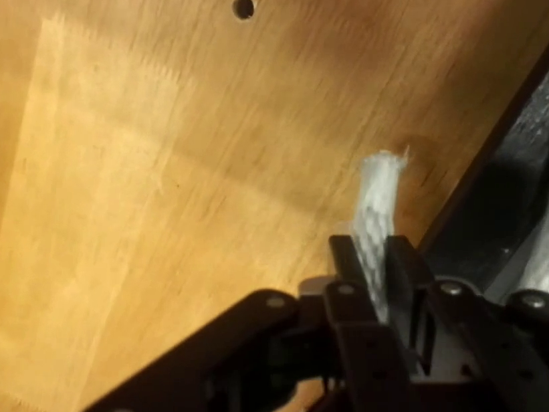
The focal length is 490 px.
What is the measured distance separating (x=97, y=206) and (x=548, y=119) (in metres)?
0.220

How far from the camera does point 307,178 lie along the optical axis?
0.794ft

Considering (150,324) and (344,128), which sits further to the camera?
(150,324)

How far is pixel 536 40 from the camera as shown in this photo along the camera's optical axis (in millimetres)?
200

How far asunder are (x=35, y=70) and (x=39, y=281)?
0.423ft

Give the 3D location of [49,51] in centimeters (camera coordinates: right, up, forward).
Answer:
(-10.9, 7.5, 24.1)

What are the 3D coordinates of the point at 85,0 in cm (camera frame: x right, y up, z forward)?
(-8.6, 9.4, 22.8)

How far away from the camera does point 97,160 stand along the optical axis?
260 millimetres

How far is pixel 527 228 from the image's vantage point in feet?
0.566

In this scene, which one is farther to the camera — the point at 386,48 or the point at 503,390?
the point at 386,48

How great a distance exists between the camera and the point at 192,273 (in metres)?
0.278

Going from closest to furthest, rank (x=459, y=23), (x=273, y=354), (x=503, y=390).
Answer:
1. (x=503, y=390)
2. (x=273, y=354)
3. (x=459, y=23)

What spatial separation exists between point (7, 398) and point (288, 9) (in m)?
0.327

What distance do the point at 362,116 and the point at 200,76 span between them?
3.07 inches

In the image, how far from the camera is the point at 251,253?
26.6cm

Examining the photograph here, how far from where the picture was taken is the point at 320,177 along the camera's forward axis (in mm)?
241

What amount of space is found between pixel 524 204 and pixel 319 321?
9.4 centimetres

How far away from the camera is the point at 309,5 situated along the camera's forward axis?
0.211 m

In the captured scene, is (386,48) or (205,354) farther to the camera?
(386,48)

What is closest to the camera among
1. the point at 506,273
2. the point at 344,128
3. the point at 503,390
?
the point at 503,390

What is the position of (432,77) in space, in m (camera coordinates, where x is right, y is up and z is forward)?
(0.068, 0.056, 0.213)

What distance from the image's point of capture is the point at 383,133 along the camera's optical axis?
0.743 feet

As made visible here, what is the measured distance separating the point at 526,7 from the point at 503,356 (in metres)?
0.160
